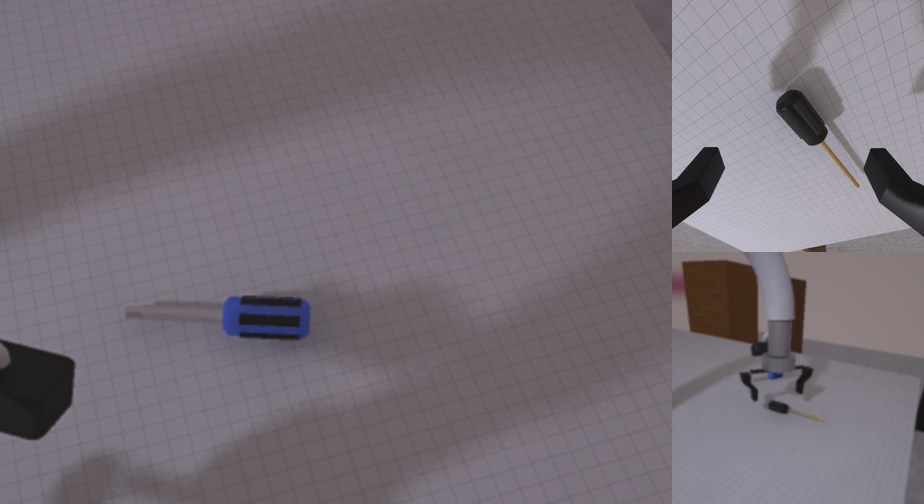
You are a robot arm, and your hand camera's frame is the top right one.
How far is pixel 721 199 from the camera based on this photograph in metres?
0.211

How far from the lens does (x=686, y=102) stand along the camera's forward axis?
0.128 m

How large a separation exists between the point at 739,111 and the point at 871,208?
22.0 cm

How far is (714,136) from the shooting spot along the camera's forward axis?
0.148 meters

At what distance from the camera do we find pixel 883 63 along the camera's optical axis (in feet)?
0.368

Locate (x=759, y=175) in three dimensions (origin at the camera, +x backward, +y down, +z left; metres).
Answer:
(-0.182, 0.059, 0.045)

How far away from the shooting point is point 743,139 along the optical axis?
15.1 centimetres

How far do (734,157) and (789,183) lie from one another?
73 millimetres

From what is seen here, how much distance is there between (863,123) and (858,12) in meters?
0.083

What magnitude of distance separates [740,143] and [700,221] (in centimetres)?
19.5

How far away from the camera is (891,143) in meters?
0.155

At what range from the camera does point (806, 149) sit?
0.159 meters

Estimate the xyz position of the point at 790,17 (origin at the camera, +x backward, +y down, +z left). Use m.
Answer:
(-0.096, -0.067, 0.005)

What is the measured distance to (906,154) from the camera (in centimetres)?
16.3

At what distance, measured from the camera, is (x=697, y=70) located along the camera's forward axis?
0.113 metres

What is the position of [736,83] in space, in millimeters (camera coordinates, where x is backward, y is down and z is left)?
(-119, -33, 48)

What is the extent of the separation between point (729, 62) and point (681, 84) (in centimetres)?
4.5

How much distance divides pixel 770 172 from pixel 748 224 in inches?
5.50
